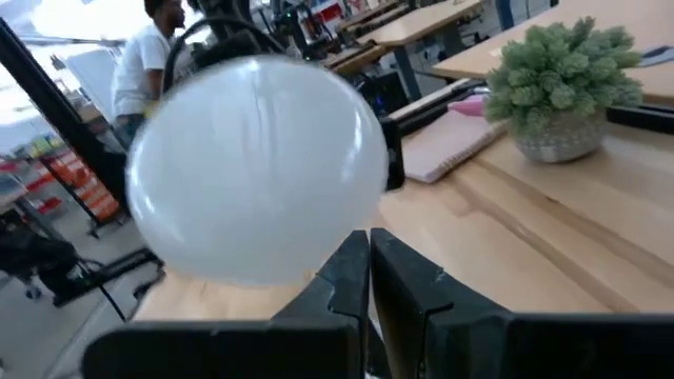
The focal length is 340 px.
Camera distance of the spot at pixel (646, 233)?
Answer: Approximately 26.9 cm.
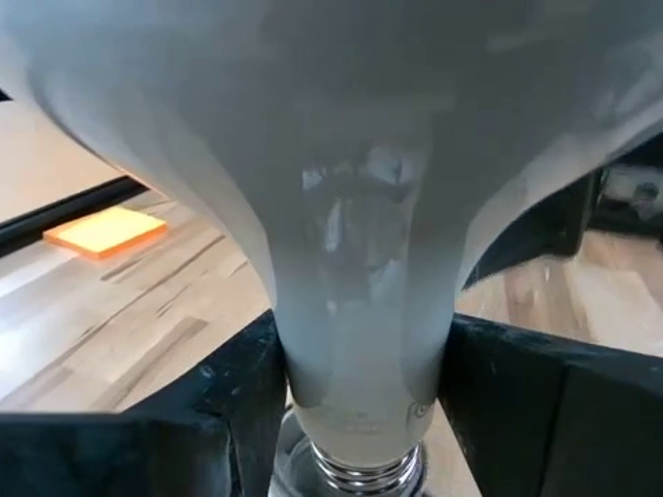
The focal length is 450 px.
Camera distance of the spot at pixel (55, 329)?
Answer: Approximately 26.6 cm.
